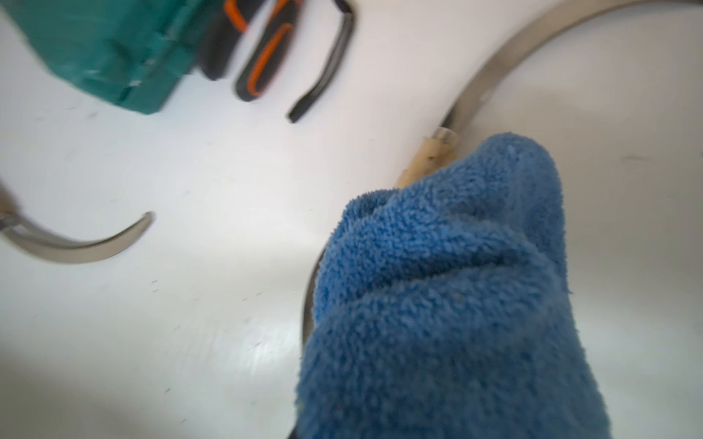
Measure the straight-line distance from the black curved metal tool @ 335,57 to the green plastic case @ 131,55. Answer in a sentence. The distance of the black curved metal tool @ 335,57 from the green plastic case @ 131,55 is about 141 mm.
